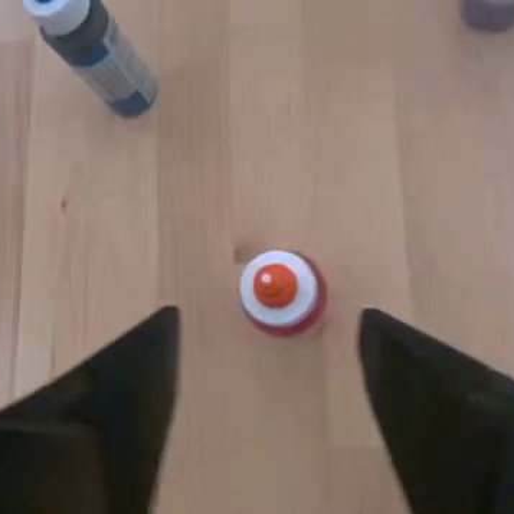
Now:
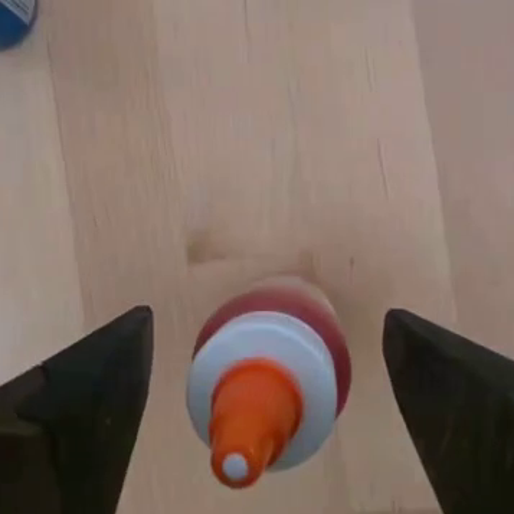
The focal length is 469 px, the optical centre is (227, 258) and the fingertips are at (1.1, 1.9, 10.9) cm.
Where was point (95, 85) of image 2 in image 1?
[186, 146]
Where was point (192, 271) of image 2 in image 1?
[236, 266]
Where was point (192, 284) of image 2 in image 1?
[235, 274]
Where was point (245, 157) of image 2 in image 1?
[280, 196]
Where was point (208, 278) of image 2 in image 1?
[246, 271]
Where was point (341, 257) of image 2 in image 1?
[338, 266]
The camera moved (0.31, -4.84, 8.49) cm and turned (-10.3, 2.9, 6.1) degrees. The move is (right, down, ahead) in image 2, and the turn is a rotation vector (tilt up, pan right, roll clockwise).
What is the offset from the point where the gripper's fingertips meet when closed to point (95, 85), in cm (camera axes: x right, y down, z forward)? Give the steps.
Match in image 1: (186, 146)
Lens distortion: small
Corrected for the turn = (186, 146) rotated by (10.3, -2.9, -6.1) degrees = (141, 58)
Parallax in x = 141 - 95 = 46 px
Pixels from centre = 141 - 227 = -86 px
Depth = (focal length * move right - pixels from centre * move ahead) / parallax = (469 * 0.31 - (-86) * 8.49) / 46 = (145.39 - (-730.14)) / 46 = 875.53 / 46 = 19.0 cm
Right of the camera = (x - centre x) * depth / focal length = (95 - 227) * 19.0 / 469 = -5.3 cm
Down from the camera = (y - centre y) * depth / focal length = (85 - 258) * 19.0 / 469 = -7.0 cm
From the fingertips = (right, down, depth) - fingertips = (-5.3, -7.0, 19.0) - (1.1, 1.9, 10.9) = (-6.4, -8.9, 8.1) cm
Between the fingers? no
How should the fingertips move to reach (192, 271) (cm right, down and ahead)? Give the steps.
Match in image 1: (236, 266)
Lens distortion: small
Corrected for the turn = (236, 266) rotated by (10.3, -2.9, -6.1) degrees = (208, 181)
Parallax in y = 181 - 271 = -90 px
Pixels from centre = 181 - 258 = -77 px
Depth = (focal length * move down - pixels from centre * move ahead) / parallax = (469 * (-4.84) - (-77) * 8.49) / (-90) = (-2269.96 - (-653.73)) / (-90) = -1616.23 / (-90) = 18.0 cm
Right of the camera = (x - centre x) * depth / focal length = (192 - 227) * 18.0 / 469 = -1.3 cm
Down from the camera = (y - centre y) * depth / focal length = (271 - 258) * 18.0 / 469 = 0.5 cm
From the fingertips = (right, down, depth) - fingertips = (-1.3, 0.5, 18.0) - (1.1, 1.9, 10.9) = (-2.4, -1.4, 7.1) cm
Between the fingers? no
